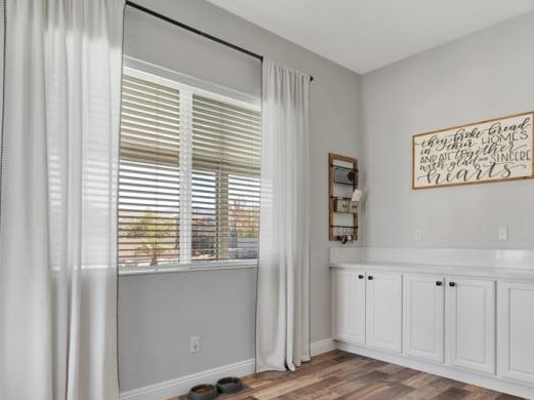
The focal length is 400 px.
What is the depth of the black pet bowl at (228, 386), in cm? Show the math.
Edge pixels: (216, 386), (243, 383)
Actual span: about 20.8 cm
Span in the image = sqrt((243 - 216)^2 + (386 - 383)^2) = 27 px
Distance from the camera = focal length * actual span / span in the image = 400 * 20.8 / 27 = 308.1 cm
